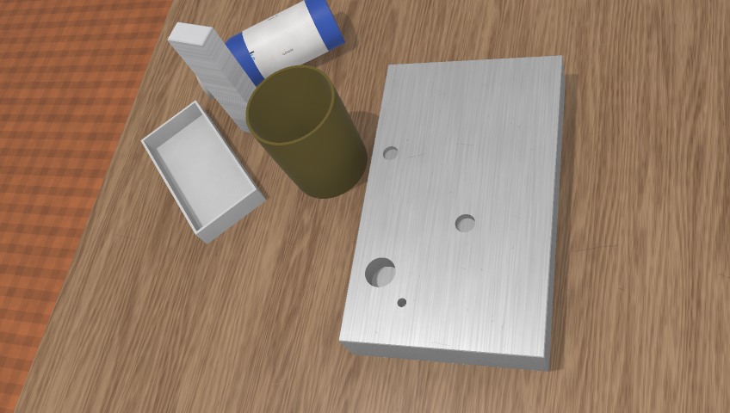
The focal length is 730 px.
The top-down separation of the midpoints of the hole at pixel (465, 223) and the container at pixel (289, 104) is 13 centimetres.
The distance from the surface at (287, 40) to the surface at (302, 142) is 14 centimetres.
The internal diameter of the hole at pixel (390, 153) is 1 centimetre.
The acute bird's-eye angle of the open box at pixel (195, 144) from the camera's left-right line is 57°.
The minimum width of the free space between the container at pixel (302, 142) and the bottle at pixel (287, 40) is 6 centimetres.
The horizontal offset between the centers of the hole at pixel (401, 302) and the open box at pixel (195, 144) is 21 centimetres.
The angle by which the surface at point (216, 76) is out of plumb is 0°.
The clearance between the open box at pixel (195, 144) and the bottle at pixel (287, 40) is 1 centimetre.
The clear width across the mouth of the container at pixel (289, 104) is 6 centimetres.
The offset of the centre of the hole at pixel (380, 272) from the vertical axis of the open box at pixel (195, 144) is 19 centimetres.
